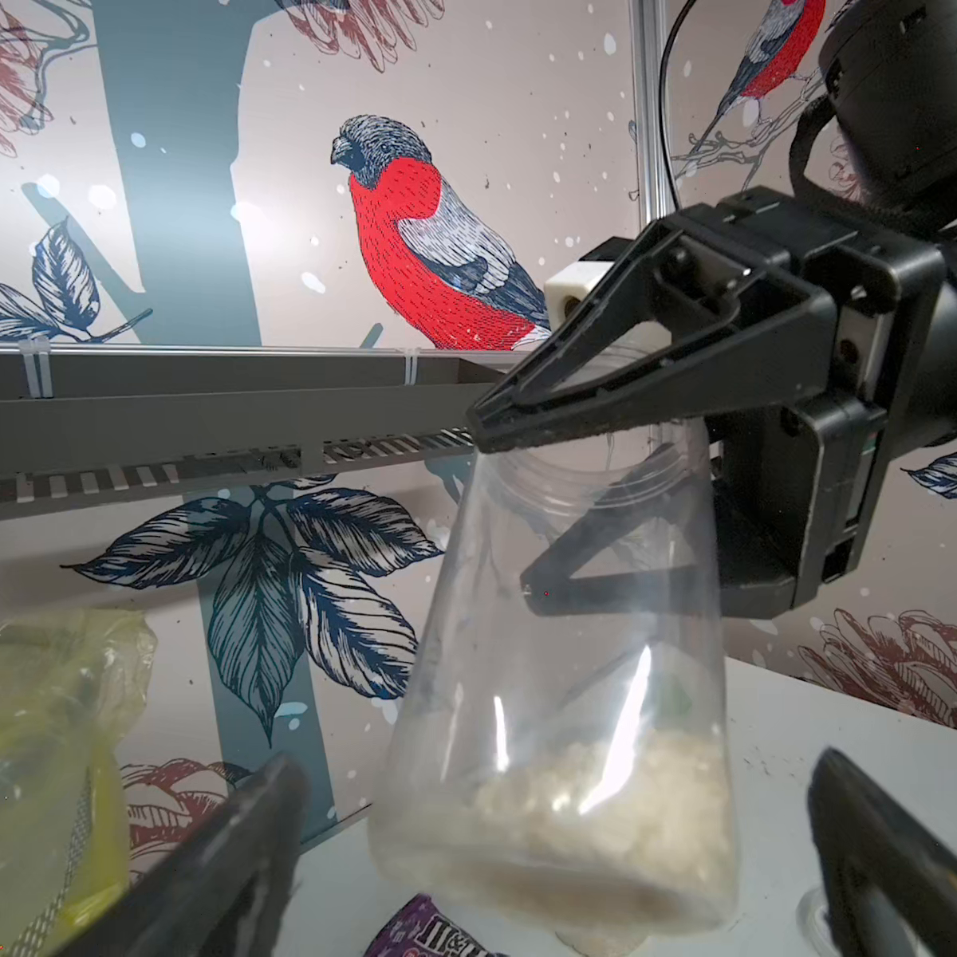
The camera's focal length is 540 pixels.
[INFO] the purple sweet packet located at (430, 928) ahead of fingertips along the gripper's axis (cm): 14.1
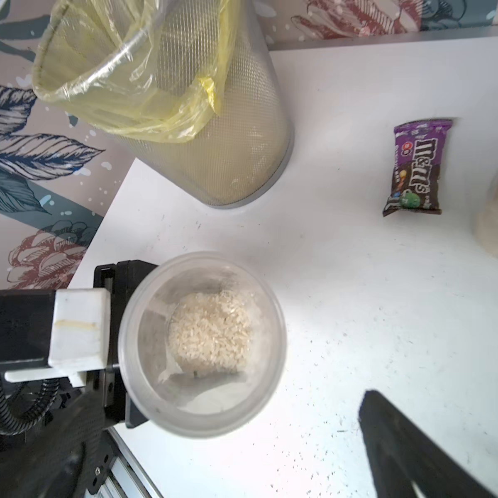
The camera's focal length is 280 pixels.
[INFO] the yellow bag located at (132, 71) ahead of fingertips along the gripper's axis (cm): 20.0
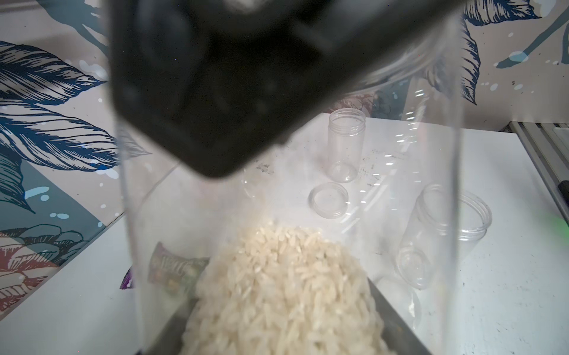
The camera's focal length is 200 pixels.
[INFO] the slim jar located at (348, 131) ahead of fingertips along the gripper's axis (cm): 26.8
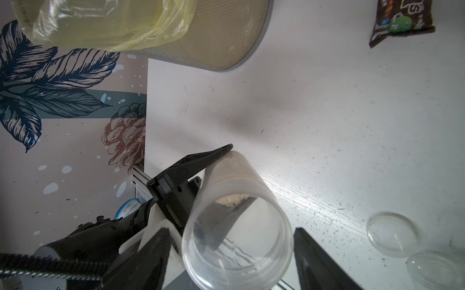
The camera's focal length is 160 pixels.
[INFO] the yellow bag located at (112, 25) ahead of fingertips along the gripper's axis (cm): 9.8
